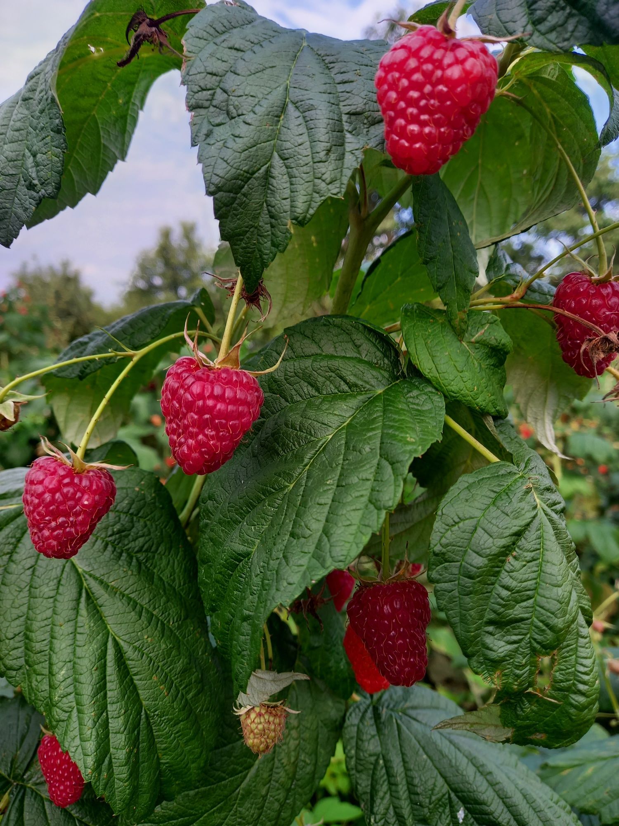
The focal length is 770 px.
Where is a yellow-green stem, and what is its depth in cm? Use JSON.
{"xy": [231, 319], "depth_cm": 15.6}
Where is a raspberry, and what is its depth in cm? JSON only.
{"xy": [431, 96], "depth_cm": 13.0}
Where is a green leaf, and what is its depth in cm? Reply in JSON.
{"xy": [308, 475], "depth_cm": 15.3}
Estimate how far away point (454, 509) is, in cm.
15.1
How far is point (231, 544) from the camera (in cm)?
15.7
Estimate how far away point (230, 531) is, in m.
0.159
